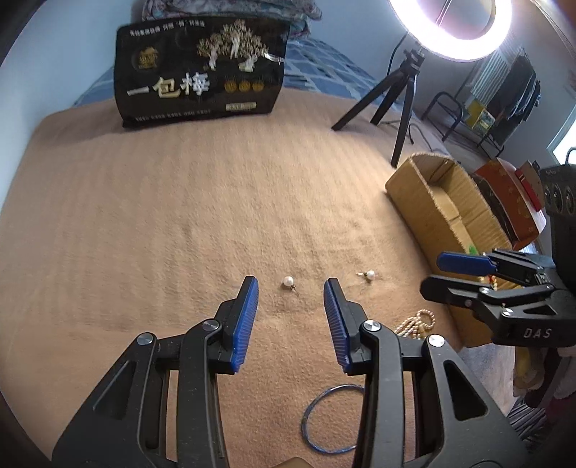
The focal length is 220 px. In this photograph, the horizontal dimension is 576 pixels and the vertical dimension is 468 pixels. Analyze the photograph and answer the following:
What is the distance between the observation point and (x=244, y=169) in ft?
0.796

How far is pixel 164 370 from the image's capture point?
0.058 meters

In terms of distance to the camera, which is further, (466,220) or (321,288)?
(466,220)

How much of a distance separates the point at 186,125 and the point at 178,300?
0.765 ft

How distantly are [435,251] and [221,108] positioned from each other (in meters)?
0.336

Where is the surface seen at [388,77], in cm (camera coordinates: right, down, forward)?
(15.6, -23.6, 26.4)

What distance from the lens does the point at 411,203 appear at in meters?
0.241

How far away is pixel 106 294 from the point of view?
13.3 cm

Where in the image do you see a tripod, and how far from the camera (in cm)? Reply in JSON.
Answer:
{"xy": [410, 89], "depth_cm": 26.1}

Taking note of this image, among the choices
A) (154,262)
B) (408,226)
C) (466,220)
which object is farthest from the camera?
(466,220)

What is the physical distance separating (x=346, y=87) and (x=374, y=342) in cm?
65.7

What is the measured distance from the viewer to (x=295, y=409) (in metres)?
0.128

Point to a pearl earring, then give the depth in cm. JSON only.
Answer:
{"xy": [287, 281], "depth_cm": 18.4}

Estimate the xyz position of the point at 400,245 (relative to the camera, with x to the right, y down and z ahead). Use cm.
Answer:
(13.2, 2.1, 24.1)

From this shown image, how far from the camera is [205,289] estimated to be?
164mm

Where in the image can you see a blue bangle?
(333, 418)

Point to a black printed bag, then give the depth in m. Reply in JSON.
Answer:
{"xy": [202, 68], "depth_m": 0.218}

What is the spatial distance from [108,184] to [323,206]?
9.75 inches

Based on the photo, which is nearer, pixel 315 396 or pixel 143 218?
pixel 315 396

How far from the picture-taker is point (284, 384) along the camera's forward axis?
0.456 ft

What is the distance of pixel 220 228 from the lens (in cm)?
19.6
